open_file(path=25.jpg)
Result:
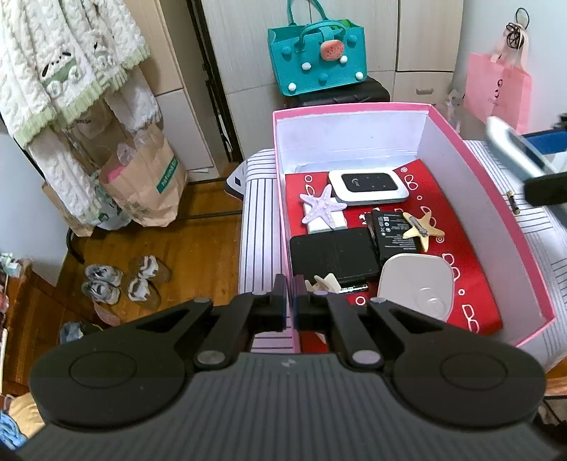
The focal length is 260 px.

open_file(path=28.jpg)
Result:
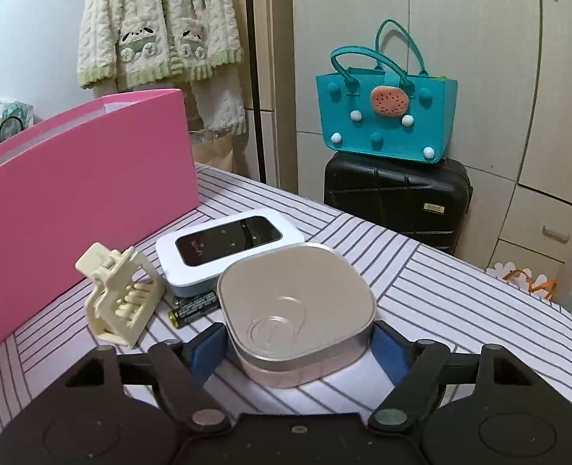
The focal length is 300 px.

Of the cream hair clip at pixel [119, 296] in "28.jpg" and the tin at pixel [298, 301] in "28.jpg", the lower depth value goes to the tin.
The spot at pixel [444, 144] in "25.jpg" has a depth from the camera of 0.274m.
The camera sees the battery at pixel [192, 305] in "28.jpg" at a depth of 0.176m.
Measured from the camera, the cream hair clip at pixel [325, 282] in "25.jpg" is 0.242m away.
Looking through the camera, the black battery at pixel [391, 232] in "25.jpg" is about 0.277m away.
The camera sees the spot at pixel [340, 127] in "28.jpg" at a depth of 0.736m.
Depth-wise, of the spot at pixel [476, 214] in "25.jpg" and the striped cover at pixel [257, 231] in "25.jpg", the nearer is the spot at pixel [476, 214] in "25.jpg".
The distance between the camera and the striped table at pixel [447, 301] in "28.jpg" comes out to 0.178m.
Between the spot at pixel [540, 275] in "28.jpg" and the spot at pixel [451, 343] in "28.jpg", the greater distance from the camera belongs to the spot at pixel [540, 275] in "28.jpg".
